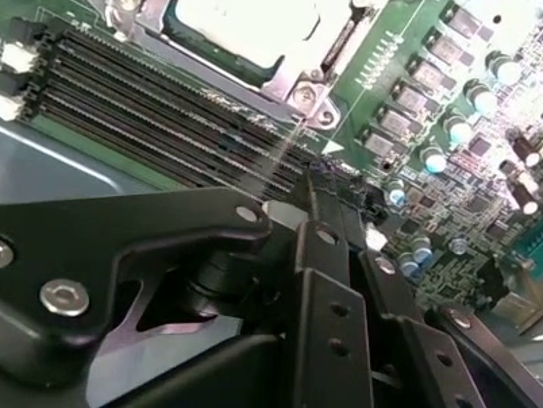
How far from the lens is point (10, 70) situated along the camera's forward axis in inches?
7.46

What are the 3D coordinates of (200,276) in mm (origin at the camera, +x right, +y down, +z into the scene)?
(-14, 14, 105)

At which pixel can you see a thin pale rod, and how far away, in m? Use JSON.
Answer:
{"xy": [278, 156], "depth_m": 0.215}

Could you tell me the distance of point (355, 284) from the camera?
11.7cm

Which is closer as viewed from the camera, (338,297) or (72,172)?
(338,297)

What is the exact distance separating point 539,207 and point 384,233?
7.0cm

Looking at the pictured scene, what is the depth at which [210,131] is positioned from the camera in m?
0.212

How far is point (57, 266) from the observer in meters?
0.075

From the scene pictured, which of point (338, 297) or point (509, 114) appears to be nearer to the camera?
point (338, 297)

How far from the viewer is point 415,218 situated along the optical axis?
22.9 centimetres

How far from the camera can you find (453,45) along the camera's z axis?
18.4 cm

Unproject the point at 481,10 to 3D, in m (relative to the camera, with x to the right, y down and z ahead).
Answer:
(0.072, -0.066, 0.185)

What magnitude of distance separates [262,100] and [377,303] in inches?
4.58

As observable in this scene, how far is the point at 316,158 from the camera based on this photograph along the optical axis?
217mm

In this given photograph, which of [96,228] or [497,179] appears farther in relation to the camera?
[497,179]

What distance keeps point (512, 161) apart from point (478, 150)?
0.051ft

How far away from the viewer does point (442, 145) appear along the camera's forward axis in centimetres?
21.1

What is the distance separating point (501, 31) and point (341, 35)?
0.185ft
